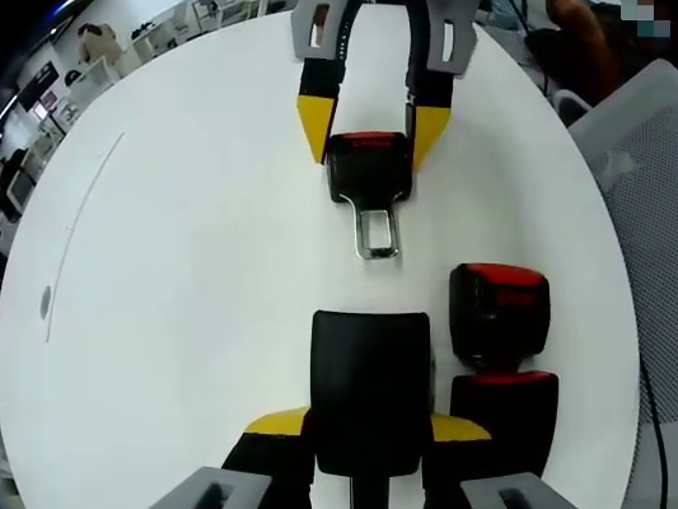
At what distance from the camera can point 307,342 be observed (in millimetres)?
137

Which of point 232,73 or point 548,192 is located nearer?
point 548,192

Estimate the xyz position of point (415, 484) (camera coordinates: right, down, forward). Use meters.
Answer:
(0.038, 0.120, 0.100)

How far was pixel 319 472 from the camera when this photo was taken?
0.355 ft

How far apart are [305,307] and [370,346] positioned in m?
0.054

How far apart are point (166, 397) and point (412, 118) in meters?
0.231

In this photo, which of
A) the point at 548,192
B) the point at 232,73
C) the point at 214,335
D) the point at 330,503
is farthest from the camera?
the point at 232,73

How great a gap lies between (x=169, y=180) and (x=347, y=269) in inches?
6.93

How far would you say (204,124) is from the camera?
222 mm

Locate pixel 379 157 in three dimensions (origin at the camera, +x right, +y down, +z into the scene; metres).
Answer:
(0.024, -0.061, 0.159)

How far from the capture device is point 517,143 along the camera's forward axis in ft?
0.610

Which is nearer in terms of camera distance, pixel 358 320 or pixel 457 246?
pixel 358 320

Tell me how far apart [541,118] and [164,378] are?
0.401m

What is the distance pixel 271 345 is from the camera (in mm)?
138

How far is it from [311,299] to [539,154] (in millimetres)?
227

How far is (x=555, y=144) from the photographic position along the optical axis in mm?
187

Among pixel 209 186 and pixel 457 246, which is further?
pixel 209 186

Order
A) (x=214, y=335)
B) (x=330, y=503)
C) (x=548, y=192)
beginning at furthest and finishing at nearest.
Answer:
(x=548, y=192) > (x=214, y=335) > (x=330, y=503)

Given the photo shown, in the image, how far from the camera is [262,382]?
0.427 feet

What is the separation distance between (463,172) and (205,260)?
0.611 feet

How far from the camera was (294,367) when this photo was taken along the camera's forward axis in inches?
5.21

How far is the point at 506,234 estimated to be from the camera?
6.00 inches

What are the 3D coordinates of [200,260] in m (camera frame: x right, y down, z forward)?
(-0.091, 0.002, 0.162)
